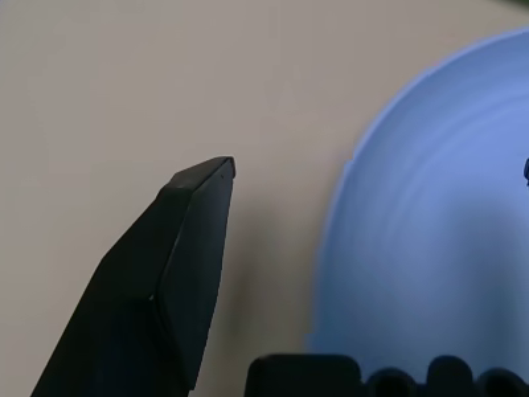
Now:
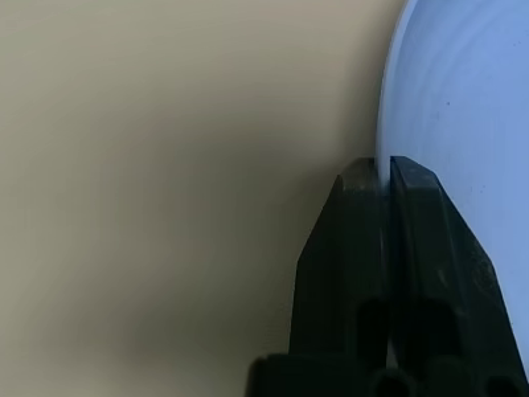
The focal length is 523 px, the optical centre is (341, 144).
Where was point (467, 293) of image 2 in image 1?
on the gripper
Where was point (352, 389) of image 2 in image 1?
on the gripper
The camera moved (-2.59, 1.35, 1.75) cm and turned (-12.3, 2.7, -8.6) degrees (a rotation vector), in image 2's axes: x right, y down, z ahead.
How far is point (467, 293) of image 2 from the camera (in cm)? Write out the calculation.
Match in image 1: it moves with the camera, so can't triangulate
Depth: about 8.1 cm
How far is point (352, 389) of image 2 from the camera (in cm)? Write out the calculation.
Match in image 1: it moves with the camera, so can't triangulate
Depth: about 6.1 cm
